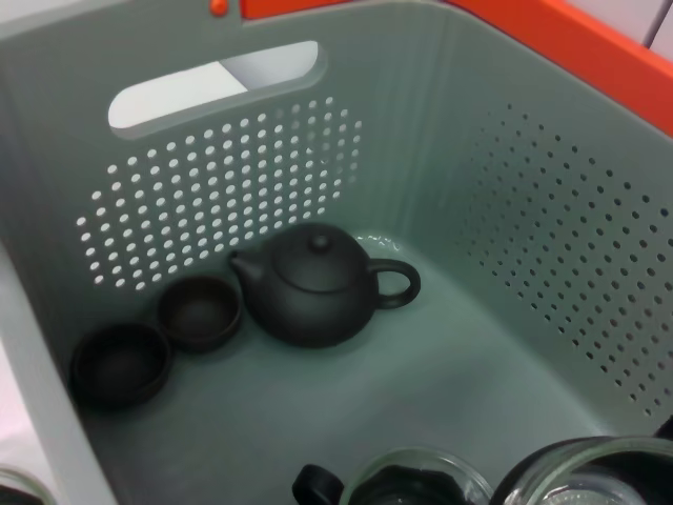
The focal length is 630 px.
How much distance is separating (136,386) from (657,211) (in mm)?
281

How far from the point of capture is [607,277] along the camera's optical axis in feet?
1.088

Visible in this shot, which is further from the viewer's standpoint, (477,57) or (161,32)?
(477,57)

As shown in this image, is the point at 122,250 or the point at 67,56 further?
the point at 122,250

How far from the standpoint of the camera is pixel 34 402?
0.179 meters

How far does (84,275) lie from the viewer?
33.0cm

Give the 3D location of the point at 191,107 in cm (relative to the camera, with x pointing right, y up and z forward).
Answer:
(-7.6, 7.4, 32.2)

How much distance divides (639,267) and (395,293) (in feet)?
0.503

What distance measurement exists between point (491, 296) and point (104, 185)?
0.240 meters

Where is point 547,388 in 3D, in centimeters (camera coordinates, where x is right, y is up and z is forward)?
(12.4, -8.1, 38.9)

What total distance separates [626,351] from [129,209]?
27.1 centimetres

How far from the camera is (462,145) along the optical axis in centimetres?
37.2

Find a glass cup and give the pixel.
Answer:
(422, 485)

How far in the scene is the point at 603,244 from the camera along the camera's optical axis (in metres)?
0.325

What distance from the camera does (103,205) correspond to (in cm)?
31.2

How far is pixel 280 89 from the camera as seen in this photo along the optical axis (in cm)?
33.9

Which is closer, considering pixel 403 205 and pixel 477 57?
pixel 477 57

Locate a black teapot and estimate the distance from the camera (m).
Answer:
(321, 285), 0.355 m

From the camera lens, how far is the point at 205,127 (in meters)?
0.325
